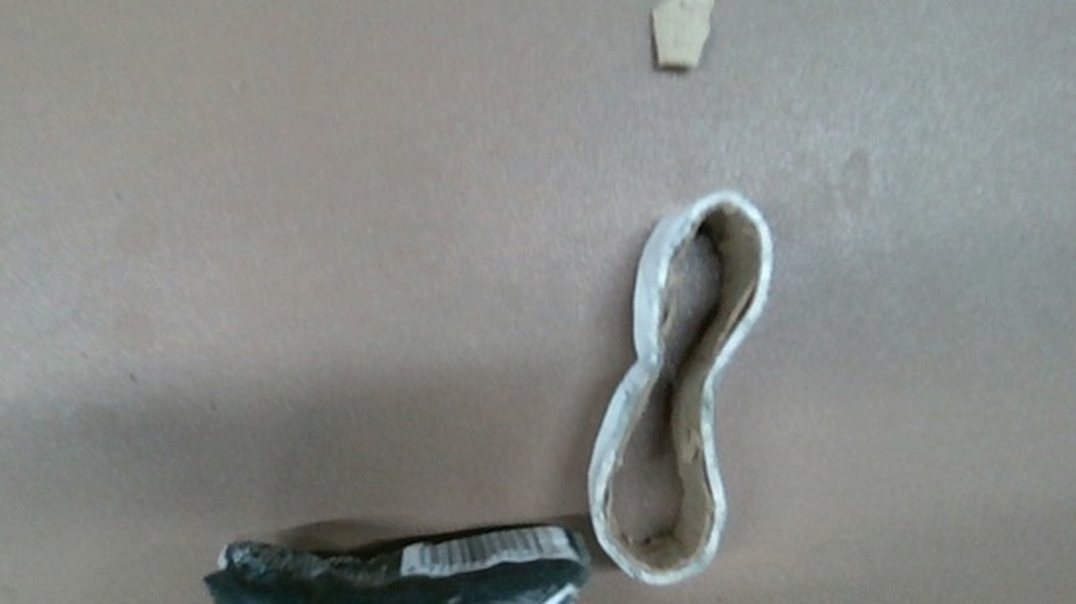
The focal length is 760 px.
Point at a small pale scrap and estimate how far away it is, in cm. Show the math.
Pixel: (679, 18)
Endpoints: (654, 25), (709, 25)
Size in the image = 709 − 654 = 55 px
Real size ≈ 1.1 cm
Distance = focal length × real size ÷ size in the image = 760 × 1.1 ÷ 55 = 15.2 cm
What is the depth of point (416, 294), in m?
0.156
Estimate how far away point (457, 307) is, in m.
0.156
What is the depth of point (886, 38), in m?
0.147
